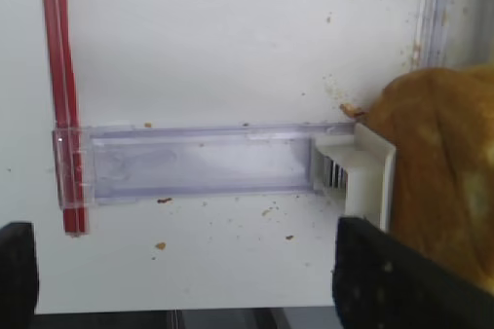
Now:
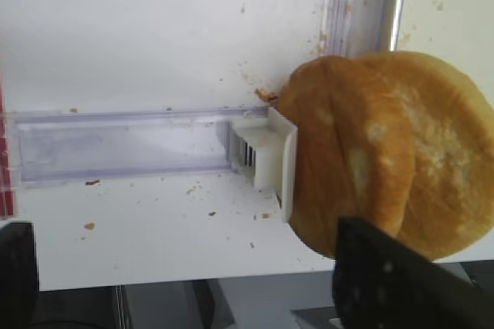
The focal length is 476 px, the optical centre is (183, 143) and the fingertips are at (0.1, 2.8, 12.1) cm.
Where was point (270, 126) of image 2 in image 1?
[358, 143]
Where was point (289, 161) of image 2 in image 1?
[389, 184]
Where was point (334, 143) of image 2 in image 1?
[443, 165]
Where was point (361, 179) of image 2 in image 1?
[479, 207]
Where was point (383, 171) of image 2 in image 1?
out of view
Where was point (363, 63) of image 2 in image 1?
[473, 76]
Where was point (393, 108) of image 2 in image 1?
out of view
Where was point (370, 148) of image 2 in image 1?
[490, 172]
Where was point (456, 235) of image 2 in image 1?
out of view
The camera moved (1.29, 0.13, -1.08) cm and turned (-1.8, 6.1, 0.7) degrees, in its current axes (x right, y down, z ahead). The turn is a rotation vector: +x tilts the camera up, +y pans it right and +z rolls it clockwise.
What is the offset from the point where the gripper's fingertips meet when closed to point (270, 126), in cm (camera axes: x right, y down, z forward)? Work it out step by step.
Match in image 1: (358, 143)
Lens distortion: small
With the camera's turn undone = (358, 143) rotated by (1.8, -6.1, -0.7) degrees = (302, 127)
Shift in x = 302 - 270 = 32 px
Pixels from centre = 302 - 183 = 119 px
Depth = (focal length * move right - pixels from centre * move ahead) / shift = (476 * 1.29 - 119 * (-1.08)) / 32 = (614.04 - (-128.52)) / 32 = 742.56 / 32 = 23.2 cm
Right of the camera = (x - centre x) * depth / focal length = (270 - 183) * 23.2 / 476 = 4.2 cm
Down from the camera = (y - centre y) * depth / focal length = (126 - 143) * 23.2 / 476 = -0.8 cm
Offset = (right, down, depth) - fingertips = (4.2, -0.8, 23.2) - (0.1, 2.8, 12.1) = (4.1, -3.6, 11.1) cm
Would the fingertips close on that exact spot? no
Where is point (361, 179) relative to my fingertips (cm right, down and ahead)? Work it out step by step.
Match in image 1: (479, 207)
Lens distortion: small
With the camera's turn undone = (479, 207) rotated by (1.8, -6.1, -0.7) degrees = (413, 186)
Shift in x = 413 - 361 = 52 px
Pixels from centre = 413 - 183 = 230 px
Depth = (focal length * move right - pixels from centre * move ahead) / shift = (476 * 1.29 - 230 * (-1.08)) / 52 = (614.04 - (-248.4)) / 52 = 862.44 / 52 = 16.6 cm
Right of the camera = (x - centre x) * depth / focal length = (361 - 183) * 16.6 / 476 = 6.2 cm
Down from the camera = (y - centre y) * depth / focal length = (179 - 143) * 16.6 / 476 = 1.3 cm
Offset = (right, down, depth) - fingertips = (6.2, 1.3, 16.6) - (0.1, 2.8, 12.1) = (6.1, -1.5, 4.5) cm
Would the fingertips close on that exact spot? no
